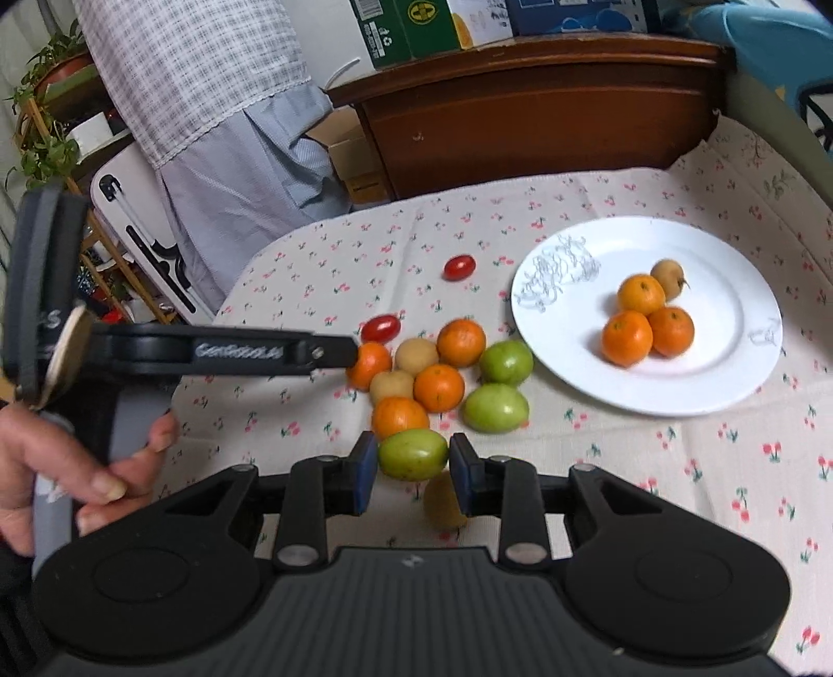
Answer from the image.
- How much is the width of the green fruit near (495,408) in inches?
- 1.4 inches
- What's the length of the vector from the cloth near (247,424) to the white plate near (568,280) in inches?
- 10.7 inches
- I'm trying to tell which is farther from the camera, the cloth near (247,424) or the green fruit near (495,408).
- the cloth
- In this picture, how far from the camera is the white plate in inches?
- 10.8 inches
